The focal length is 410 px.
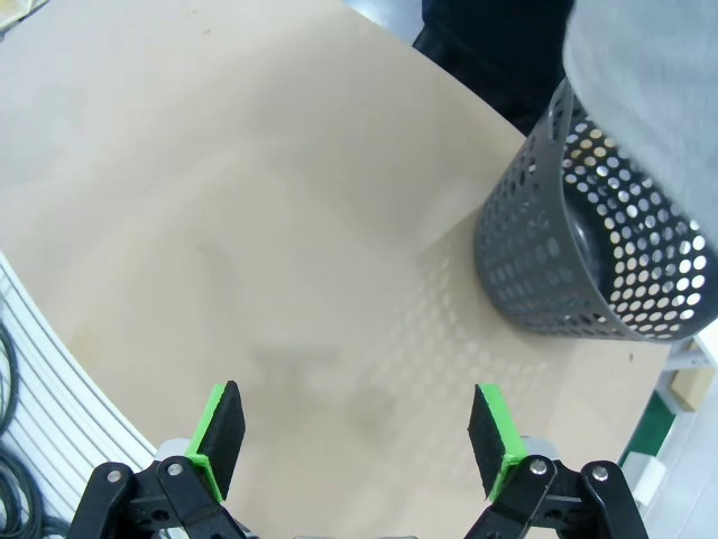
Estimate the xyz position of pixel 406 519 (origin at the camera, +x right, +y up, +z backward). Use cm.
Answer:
(5.1, -25.7, -38.7)

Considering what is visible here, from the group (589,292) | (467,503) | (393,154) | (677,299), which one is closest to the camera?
(589,292)

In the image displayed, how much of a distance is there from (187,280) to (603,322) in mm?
391

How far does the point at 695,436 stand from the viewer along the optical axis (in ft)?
3.554

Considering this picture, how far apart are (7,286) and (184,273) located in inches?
15.84

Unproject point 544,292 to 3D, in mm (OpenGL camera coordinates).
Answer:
(160, -10, -329)

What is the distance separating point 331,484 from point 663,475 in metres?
1.436

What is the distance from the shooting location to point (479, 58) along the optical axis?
1.675 feet

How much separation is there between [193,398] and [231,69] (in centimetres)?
40.4

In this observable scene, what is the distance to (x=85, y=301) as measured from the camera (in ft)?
1.235

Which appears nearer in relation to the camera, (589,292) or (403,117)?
(589,292)

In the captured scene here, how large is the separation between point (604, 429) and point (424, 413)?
0.861 ft

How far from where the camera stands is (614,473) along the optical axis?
0.263 ft

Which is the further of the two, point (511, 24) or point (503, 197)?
point (511, 24)

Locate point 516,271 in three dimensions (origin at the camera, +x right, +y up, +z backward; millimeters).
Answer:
(144, 9, -354)

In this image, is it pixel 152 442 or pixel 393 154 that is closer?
pixel 152 442

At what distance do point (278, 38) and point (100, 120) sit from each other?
0.265 meters

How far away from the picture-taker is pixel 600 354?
1.531ft

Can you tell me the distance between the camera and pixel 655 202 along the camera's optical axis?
368 mm

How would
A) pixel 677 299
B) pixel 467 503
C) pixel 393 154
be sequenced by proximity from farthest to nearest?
pixel 393 154
pixel 467 503
pixel 677 299

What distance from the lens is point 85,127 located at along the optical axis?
417mm

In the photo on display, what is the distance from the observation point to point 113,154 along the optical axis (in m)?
0.416

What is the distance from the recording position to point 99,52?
44.2 cm
